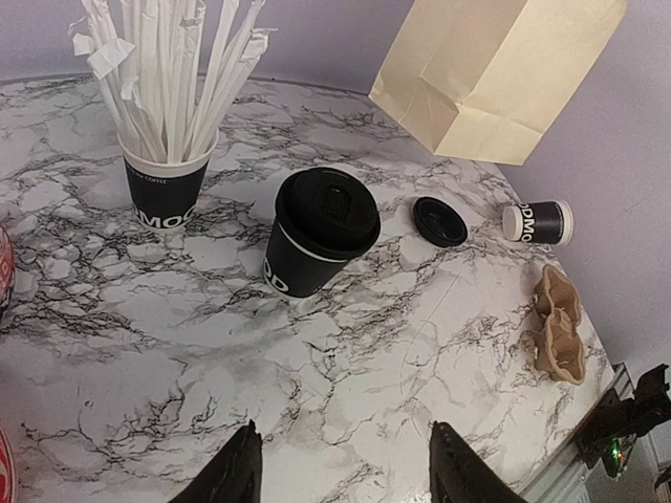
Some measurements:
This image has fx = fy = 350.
- Switching this landscape shot to portrait by rotating it 90 degrees to the left, is the black lid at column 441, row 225 below or above the cup?
= above
- Which way should the black lid be pushed to move it toward the middle of the photo, left or right?
= left
- A gripper starting at the camera moves straight at a fixed speed. Which of the cup or the black lid takes more time to reach?
= the black lid
- If the black lid and the cup swapped places, would the black lid look bigger to the camera afterward?
= yes
